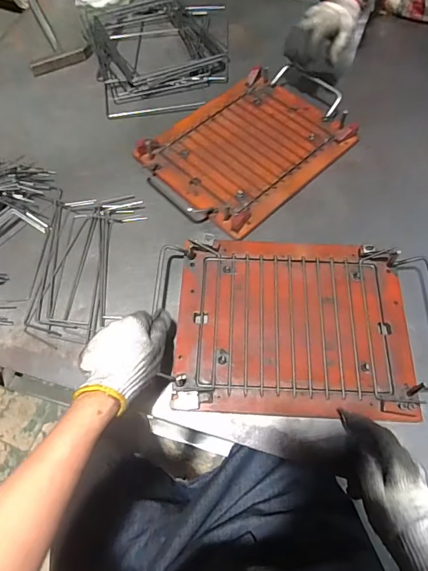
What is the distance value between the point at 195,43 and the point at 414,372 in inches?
29.23

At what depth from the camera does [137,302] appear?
57.3 cm

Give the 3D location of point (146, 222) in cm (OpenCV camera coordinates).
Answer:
(-10.5, -9.7, 62.6)

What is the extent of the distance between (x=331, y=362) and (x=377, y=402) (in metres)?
0.070

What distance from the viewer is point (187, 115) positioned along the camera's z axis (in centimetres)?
73.3

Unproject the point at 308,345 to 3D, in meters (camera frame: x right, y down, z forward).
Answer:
(0.122, 0.078, 0.527)

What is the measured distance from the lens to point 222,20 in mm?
870

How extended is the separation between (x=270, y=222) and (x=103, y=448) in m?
0.451

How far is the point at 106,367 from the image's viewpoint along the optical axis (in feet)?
1.392

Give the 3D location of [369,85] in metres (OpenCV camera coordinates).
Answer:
(0.299, -0.384, 0.779)

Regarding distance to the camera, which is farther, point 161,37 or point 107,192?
point 161,37

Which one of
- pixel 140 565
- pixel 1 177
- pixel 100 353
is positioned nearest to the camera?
pixel 100 353

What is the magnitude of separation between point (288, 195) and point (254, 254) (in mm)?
124

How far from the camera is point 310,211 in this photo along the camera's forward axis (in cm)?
62.6

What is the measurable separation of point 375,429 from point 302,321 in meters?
0.159

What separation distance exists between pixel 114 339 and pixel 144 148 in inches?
13.55

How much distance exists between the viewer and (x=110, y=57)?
31.39 inches

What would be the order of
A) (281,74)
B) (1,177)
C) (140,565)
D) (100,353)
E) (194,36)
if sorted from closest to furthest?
(100,353) → (140,565) → (1,177) → (281,74) → (194,36)

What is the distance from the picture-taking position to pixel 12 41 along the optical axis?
2.798 ft

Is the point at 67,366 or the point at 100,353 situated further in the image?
the point at 67,366

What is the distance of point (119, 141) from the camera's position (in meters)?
0.702

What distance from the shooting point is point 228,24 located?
34.14 inches

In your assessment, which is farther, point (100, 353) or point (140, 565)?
point (140, 565)
